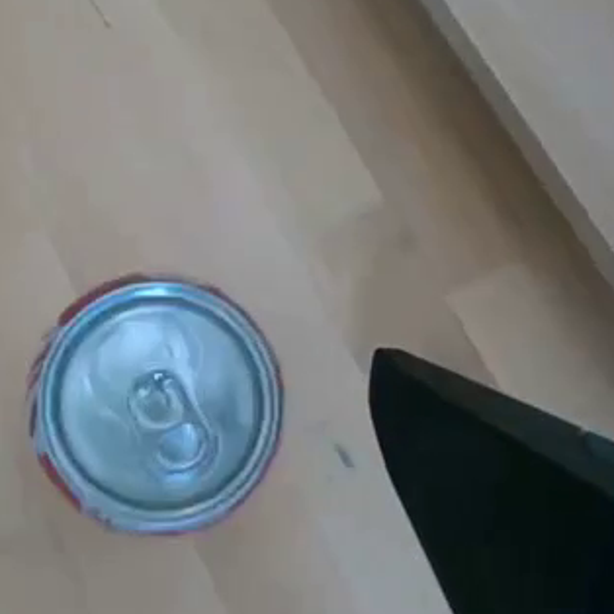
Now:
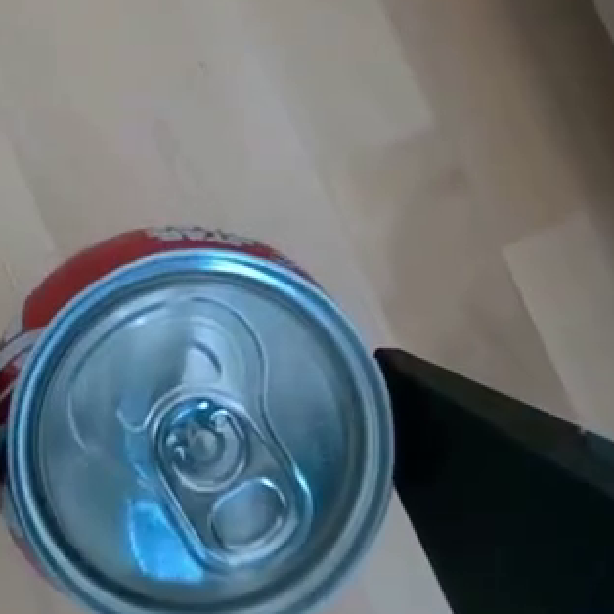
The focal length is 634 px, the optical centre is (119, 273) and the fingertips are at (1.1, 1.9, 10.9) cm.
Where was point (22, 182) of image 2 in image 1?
[54, 254]
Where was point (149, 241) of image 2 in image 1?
[121, 277]
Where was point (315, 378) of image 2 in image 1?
[230, 360]
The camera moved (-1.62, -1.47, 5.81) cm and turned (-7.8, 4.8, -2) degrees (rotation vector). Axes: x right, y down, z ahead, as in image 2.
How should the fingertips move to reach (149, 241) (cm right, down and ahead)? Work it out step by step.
In image 1: (121, 277)
Lens distortion: small
Without the rotation = (121, 277) rotated by (7.8, -4.8, 2) degrees = (69, 189)
Shift in x = 69 - 149 = -80 px
Pixels from centre = 69 - 119 = -50 px
Depth = (focal length * move right - pixels from centre * move ahead) / shift = (634 * (-1.62) - (-50) * 5.81) / (-80) = (-1027.08 - (-290.5)) / (-80) = -736.58 / (-80) = 9.2 cm
Right of the camera = (x - centre x) * depth / focal length = (149 - 119) * 9.2 / 634 = 0.4 cm
Down from the camera = (y - centre y) * depth / focal length = (241 - 273) * 9.2 / 634 = -0.5 cm
From the fingertips = (right, down, depth) - fingertips = (0.4, -0.5, 9.2) - (1.1, 1.9, 10.9) = (-0.7, -2.4, -1.7) cm
If I closed now, would that point be between the fingertips? no
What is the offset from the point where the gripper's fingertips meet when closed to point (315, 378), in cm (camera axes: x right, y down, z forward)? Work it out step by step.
In image 1: (230, 360)
Lens distortion: small
Without the rotation = (230, 360) rotated by (7.8, -4.8, 2) degrees = (174, 275)
Shift in x = 174 - 315 = -141 px
Pixels from centre = 174 - 119 = 55 px
Depth = (focal length * move right - pixels from centre * move ahead) / shift = (634 * (-1.62) - 55 * 5.81) / (-141) = (-1027.08 - 319.55) / (-141) = -1346.63 / (-141) = 9.6 cm
Right of the camera = (x - centre x) * depth / focal length = (315 - 119) * 9.6 / 634 = 3.0 cm
Down from the camera = (y - centre y) * depth / focal length = (378 - 273) * 9.6 / 634 = 1.6 cm
From the fingertips = (right, down, depth) - fingertips = (3.0, 1.6, 9.6) - (1.1, 1.9, 10.9) = (1.9, -0.3, -1.3) cm
If I closed now, would that point be between the fingertips? yes
